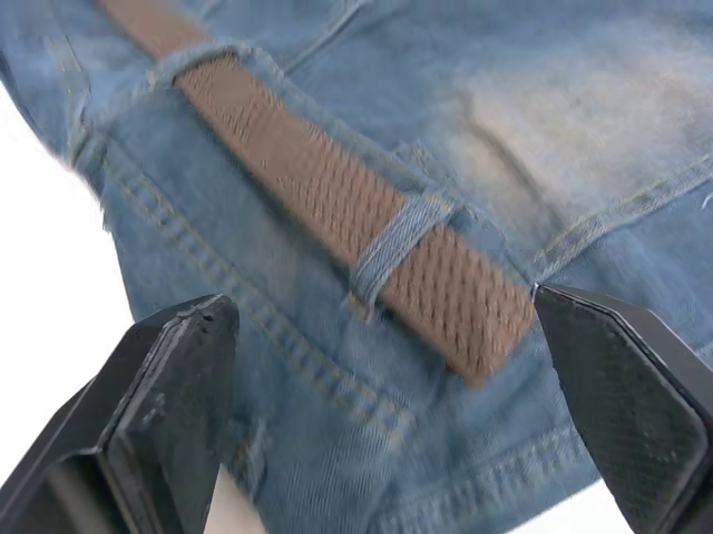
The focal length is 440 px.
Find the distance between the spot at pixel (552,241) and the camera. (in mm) 148 mm
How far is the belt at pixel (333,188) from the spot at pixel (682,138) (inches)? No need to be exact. 6 in
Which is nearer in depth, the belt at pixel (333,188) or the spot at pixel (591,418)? the spot at pixel (591,418)
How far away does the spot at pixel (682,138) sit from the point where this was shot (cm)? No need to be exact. 17 cm
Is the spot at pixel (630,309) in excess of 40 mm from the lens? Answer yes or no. yes
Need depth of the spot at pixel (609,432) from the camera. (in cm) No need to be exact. 7 cm
